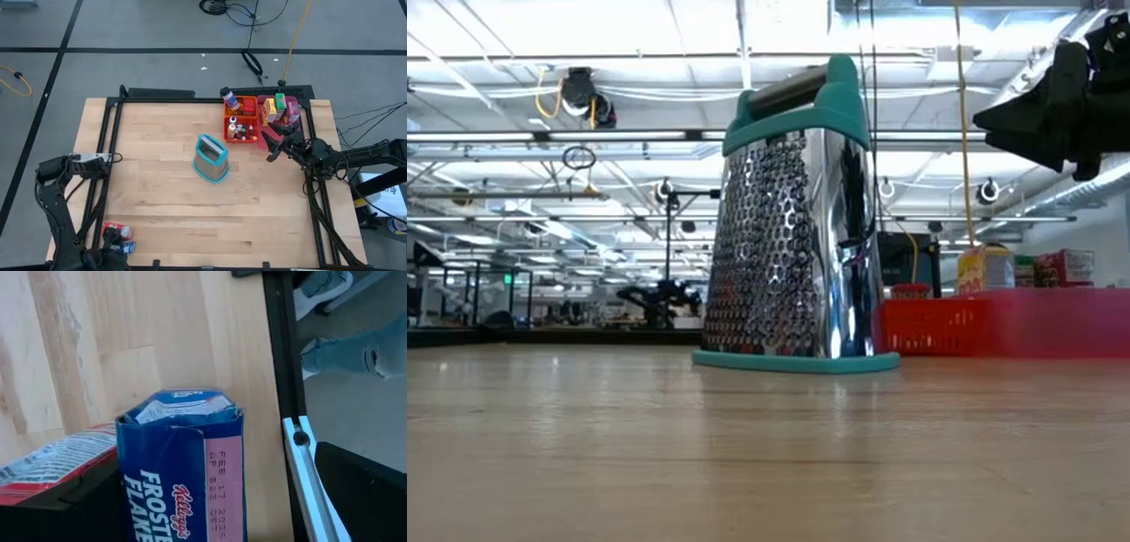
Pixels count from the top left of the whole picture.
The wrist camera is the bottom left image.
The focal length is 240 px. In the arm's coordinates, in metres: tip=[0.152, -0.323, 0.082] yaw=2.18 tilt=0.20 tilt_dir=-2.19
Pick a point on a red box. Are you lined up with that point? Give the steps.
Red box: at (36, 468)
Spot straight below the gripper: (228, 415)
Offset right in the picture ≈ -0.090 m
Offset up in the picture ≈ -0.009 m
Picture right, in the arm's axes = (cos(yaw), sin(yaw)) = (cos(2.18), sin(2.18)) = (-0.572, 0.820)
Picture up, in the arm's axes = (-sin(yaw), cos(yaw)) = (-0.820, -0.572)
Move = offset right · picture right + offset up · picture up = -0.090 · (-0.572, 0.820) + (-0.009) · (-0.820, -0.572) = (0.059, -0.069) m
Target = tip + move = (0.152, -0.323) + (0.059, -0.069) = (0.211, -0.392) m
Distance to move = √(0.059² + (-0.069)²) = 0.091 m
Lined up (within 0.02 m)? 0.091 ≥ 0.02, so no
